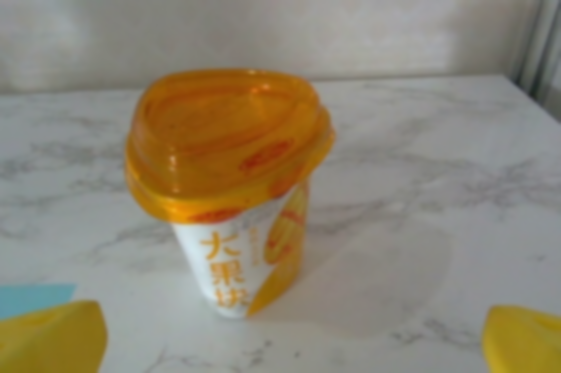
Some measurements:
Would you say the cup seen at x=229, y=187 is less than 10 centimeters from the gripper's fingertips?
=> Yes
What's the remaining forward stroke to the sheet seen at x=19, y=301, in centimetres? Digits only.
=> 10.2
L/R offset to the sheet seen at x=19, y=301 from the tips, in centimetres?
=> left: 16.3
